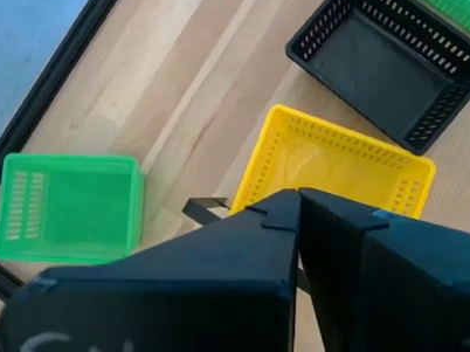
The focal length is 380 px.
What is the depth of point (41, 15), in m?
1.395
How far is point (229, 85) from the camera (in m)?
0.453
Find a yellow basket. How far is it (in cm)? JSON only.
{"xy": [311, 153], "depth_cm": 40.3}
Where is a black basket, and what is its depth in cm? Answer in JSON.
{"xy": [400, 64], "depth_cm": 40.4}
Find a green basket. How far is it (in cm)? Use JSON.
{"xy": [70, 206], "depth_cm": 44.8}
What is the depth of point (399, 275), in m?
0.049
